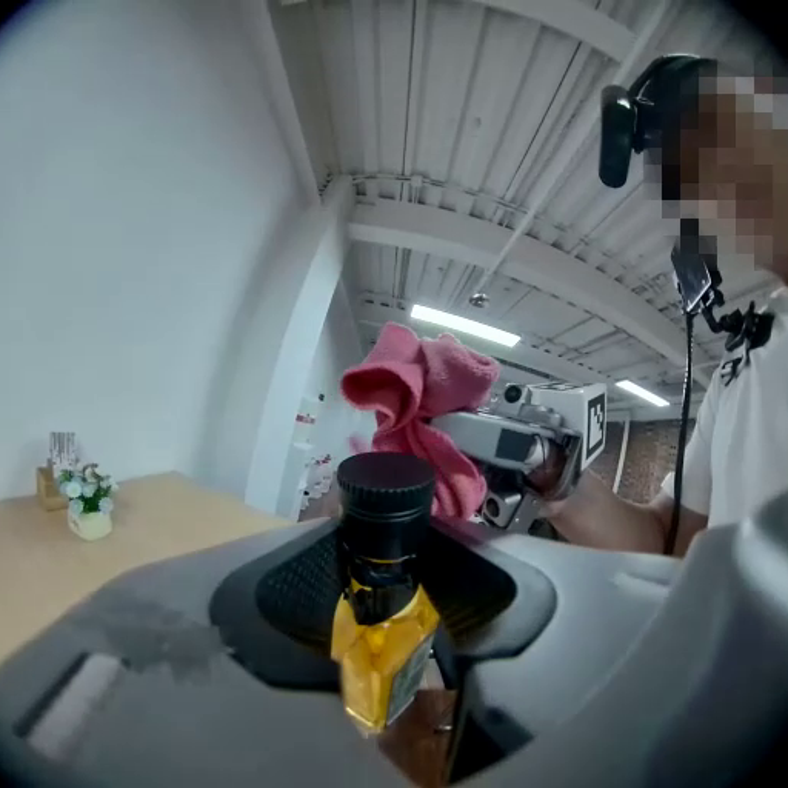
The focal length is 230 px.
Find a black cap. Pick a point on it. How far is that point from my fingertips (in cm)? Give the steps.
Where the fingertips would meet: pixel (388, 504), depth ≈ 11.0 cm
Black cap: pixel (387, 488), depth ≈ 7.9 cm
Ahead = object depth - fingertip depth = 7.9 - 11.0 = -3.1 cm
Right of the fingertips ≈ -0.3 cm
Down from the fingertips ≈ -2.1 cm
Total distance = √(ahead² + right² + down²) = √((-3.1)² + (-0.3)² + (-2.1)²) = 3.8 cm
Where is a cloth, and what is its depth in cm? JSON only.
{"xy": [410, 362], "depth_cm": 14.4}
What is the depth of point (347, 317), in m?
3.31
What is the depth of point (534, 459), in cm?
12.6
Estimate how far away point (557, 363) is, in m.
3.22
